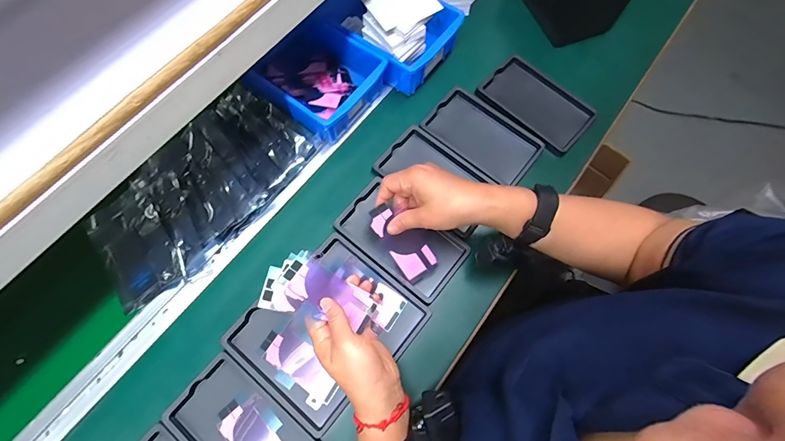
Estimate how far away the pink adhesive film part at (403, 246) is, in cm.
44.2
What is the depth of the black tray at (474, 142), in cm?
53.2
